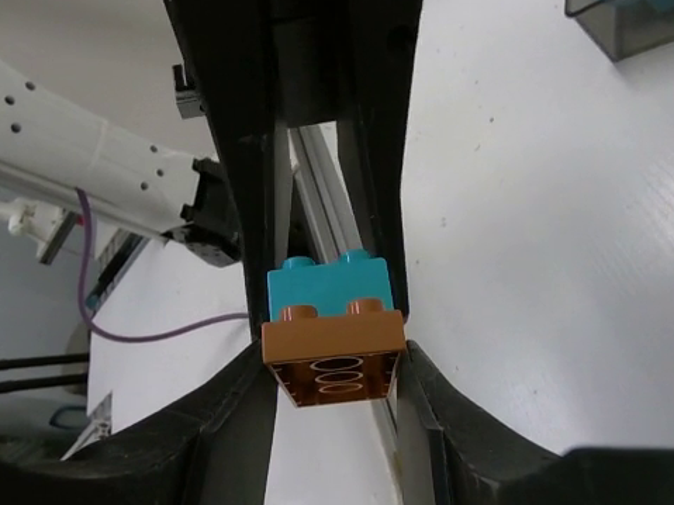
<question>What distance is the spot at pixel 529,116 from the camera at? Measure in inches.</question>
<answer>17.1 inches</answer>
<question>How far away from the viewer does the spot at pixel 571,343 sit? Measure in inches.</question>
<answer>13.6 inches</answer>
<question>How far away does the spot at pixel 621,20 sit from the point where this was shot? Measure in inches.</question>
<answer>13.2 inches</answer>
